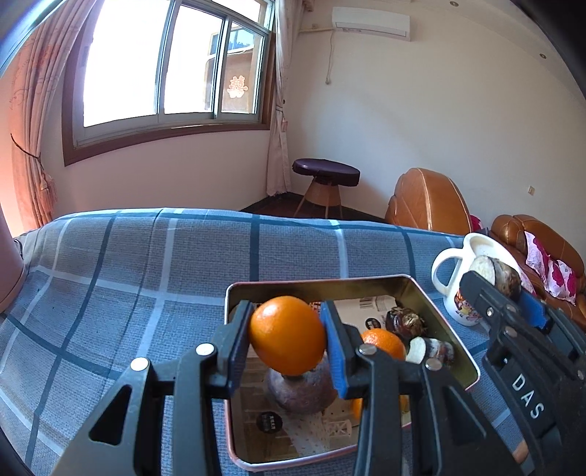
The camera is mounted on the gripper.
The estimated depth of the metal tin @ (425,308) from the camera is 198 millimetres.
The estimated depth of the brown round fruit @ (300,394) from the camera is 119 millimetres.
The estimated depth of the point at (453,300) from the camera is 231 millimetres.
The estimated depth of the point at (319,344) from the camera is 95 millimetres.
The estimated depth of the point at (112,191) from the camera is 872 millimetres.
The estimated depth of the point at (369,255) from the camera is 270 millimetres.
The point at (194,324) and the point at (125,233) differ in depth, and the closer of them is the point at (194,324).
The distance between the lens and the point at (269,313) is 99 millimetres.
